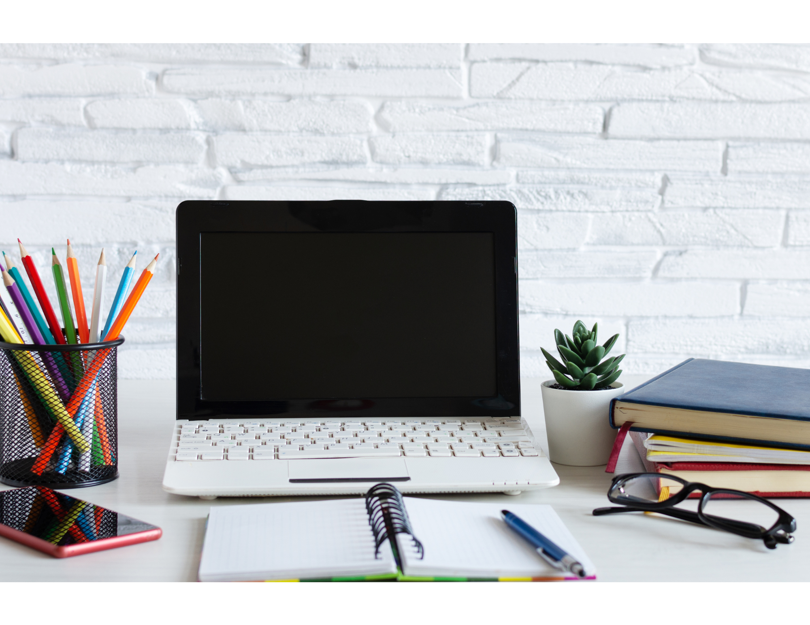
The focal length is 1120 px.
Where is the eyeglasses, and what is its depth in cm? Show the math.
Position in the image: (708, 507)
Edges: (610, 486), (795, 526)
Size in pixels = √((795 - 610)² + (526 - 486)²) = 189 px
True size ≈ 12.2 cm
Distance = focal length × true size / size in pixels = 1120 × 12.2 / 189 = 72.3 cm
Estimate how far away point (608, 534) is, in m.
0.691
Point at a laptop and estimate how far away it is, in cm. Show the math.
Position in the image: (347, 350)
Edges: (179, 340), (519, 363)
Size in pixels = √((519 - 179)² + (363 - 340)²) = 341 px
True size ≈ 26.1 cm
Distance = focal length × true size / size in pixels = 1120 × 26.1 / 341 = 85.7 cm
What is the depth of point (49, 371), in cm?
75.8
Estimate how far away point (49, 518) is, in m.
0.684
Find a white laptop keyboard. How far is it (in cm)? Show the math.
Position in the image: (349, 440)
Edges: (174, 440), (530, 437)
Size in pixels = √((530 - 174)² + (440 - 437)²) = 356 px
True size ≈ 25.6 cm
Distance = focal length × true size / size in pixels = 1120 × 25.6 / 356 = 80.5 cm
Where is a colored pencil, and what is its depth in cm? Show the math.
Position in the image: (92, 374)
Edges: (37, 474), (157, 254)
Size in pixels = √((157 - 37)² + (474 - 254)²) = 251 px
True size ≈ 17.2 cm
Distance = focal length × true size / size in pixels = 1120 × 17.2 / 251 = 76.7 cm
